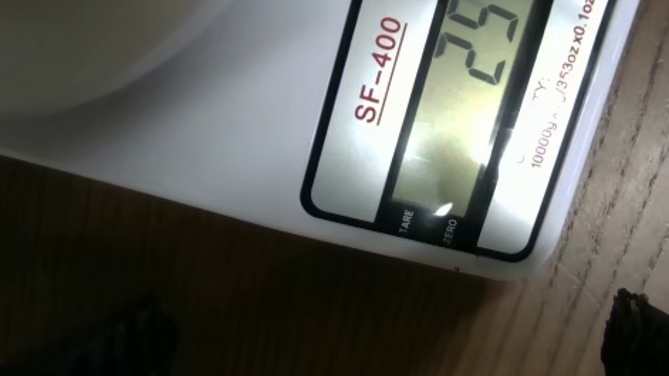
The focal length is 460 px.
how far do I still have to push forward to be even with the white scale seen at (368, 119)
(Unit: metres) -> 0.023 metres
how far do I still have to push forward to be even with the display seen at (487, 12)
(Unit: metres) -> 0.033 metres
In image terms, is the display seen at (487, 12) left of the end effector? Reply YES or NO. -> NO
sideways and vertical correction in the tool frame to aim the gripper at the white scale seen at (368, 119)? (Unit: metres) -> left 0.005 metres, then up 0.037 metres
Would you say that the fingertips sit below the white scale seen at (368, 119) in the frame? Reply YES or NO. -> YES
